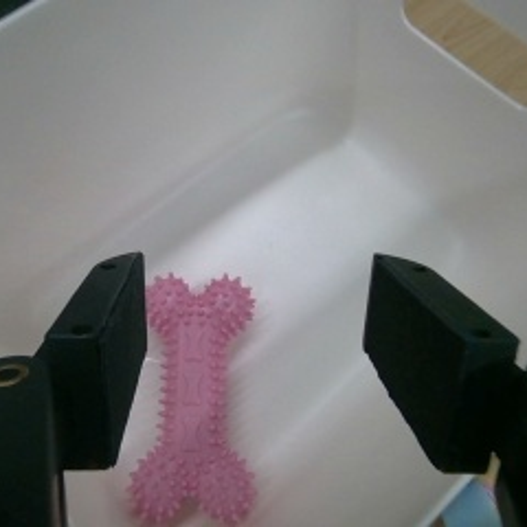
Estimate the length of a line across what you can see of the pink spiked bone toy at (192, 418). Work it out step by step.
Actual size ≈ 9.4 cm
Edges: (192, 293), (192, 497)
Size in pixels = 497 - 293 = 204 px
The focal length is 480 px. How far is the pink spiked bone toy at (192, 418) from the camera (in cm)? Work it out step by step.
Depth = focal length × actual size / size in pixels = 480 × 9.4 / 204 = 22.1 cm
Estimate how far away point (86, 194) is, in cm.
24.3
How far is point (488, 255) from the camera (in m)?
0.256
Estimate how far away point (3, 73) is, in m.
0.166
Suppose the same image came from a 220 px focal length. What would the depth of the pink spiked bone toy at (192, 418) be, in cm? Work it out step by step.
Depth = focal length × actual size / size in pixels = 220 × 9.4 / 204 = 10.1 cm
